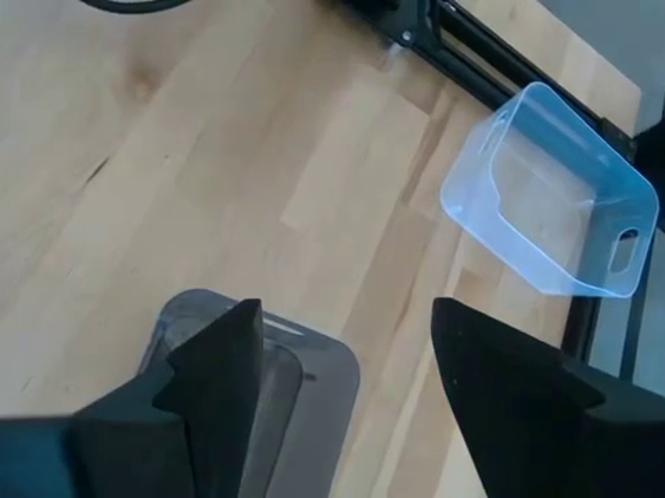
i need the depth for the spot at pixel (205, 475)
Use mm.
Around 66 mm.

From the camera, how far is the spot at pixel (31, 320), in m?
The depth is 0.30 m.

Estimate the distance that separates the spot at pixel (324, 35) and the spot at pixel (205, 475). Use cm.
Straight line: 46 cm.

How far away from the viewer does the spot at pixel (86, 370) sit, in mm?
It's about 313 mm away.

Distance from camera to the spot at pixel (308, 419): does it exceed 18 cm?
yes

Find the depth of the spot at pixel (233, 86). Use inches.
It's roughly 16 in from the lens.

